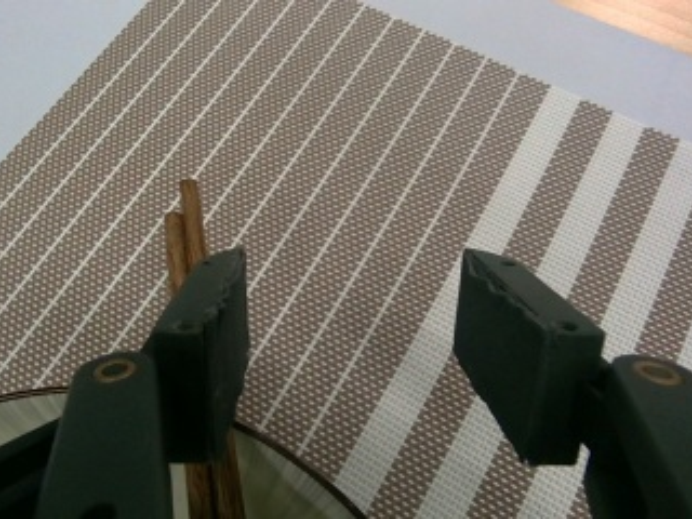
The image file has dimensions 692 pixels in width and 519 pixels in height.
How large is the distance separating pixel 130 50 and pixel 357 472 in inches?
6.62

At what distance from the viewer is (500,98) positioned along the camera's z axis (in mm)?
171

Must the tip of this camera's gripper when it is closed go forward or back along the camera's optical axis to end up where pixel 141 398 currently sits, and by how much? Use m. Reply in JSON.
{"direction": "back", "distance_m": 0.053}

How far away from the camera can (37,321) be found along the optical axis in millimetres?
139

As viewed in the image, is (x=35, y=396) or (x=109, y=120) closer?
(x=35, y=396)

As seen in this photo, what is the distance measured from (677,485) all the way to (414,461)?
9.0 centimetres

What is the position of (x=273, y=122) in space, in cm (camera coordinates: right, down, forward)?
(-2.6, -4.9, 16.4)

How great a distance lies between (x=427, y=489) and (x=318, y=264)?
7.1 cm

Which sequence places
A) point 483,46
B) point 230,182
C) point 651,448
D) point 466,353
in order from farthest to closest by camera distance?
point 483,46 > point 230,182 > point 466,353 > point 651,448

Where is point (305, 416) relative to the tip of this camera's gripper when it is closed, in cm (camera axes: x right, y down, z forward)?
(-1.2, 3.9, 2.2)

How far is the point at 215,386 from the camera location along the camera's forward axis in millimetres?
71

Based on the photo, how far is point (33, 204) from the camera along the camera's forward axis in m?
0.151

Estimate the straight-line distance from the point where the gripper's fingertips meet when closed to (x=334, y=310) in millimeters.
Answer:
33

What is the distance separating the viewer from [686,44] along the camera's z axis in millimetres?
191

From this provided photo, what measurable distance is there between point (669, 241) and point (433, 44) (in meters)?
0.104

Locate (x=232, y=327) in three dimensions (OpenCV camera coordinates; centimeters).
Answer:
(-2.0, 1.2, 8.0)

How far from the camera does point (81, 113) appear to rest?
16.3 cm

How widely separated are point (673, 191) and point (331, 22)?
0.437 ft

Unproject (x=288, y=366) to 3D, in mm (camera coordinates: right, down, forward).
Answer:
(-17, 32, 138)

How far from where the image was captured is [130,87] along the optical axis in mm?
167

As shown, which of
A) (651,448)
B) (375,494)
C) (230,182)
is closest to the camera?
(651,448)

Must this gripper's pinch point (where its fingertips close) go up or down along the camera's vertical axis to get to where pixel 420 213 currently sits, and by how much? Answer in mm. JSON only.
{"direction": "up", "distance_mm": 21}

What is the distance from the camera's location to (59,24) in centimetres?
17.6

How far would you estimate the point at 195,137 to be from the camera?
0.162m

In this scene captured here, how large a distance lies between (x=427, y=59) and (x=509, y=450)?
0.134 metres

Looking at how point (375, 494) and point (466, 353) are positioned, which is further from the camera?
point (375, 494)

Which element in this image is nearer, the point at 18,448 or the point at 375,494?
the point at 18,448
